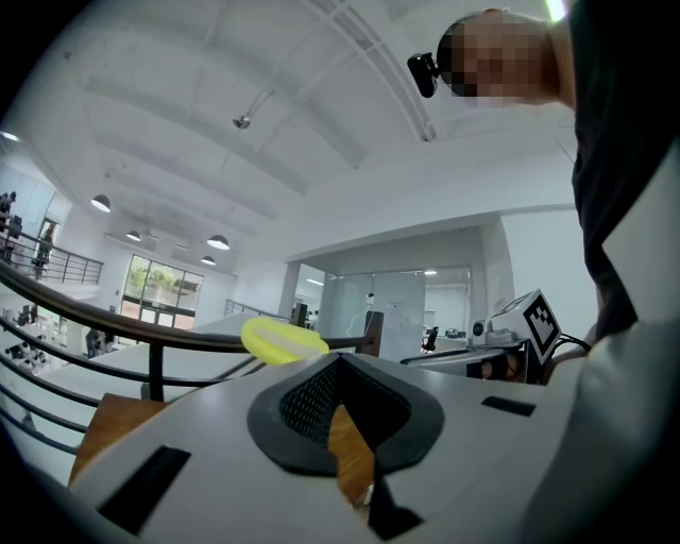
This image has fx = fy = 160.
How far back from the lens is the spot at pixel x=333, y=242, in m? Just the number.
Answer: 2.35
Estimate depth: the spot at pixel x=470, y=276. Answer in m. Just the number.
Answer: 2.57
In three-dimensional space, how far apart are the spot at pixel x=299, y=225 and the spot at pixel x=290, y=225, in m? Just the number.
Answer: 0.40
